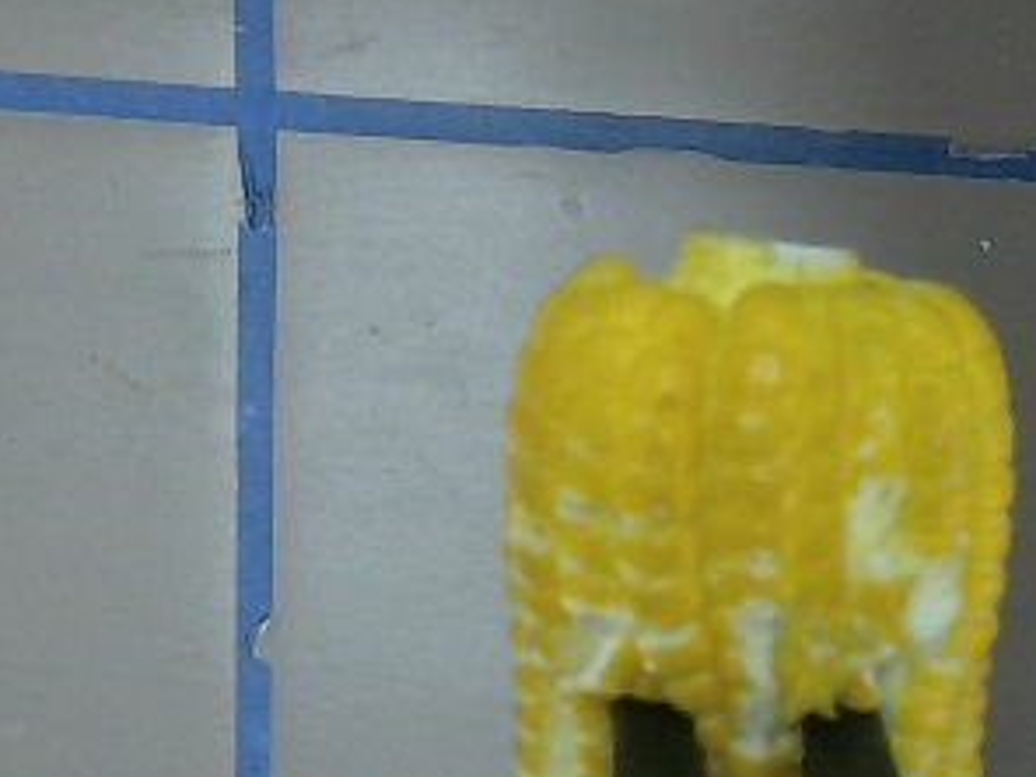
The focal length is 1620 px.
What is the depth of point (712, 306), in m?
0.152
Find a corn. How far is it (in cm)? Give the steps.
Pixel: (757, 453)
Opposite edges: (516, 640), (992, 640)
Apparent size = 992 - 516 = 476 px
Actual size ≈ 4.6 cm
Depth = focal length * actual size / apparent size = 1620 * 4.6 / 476 = 15.7 cm
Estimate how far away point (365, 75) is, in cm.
40.9
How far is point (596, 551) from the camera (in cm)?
14.9
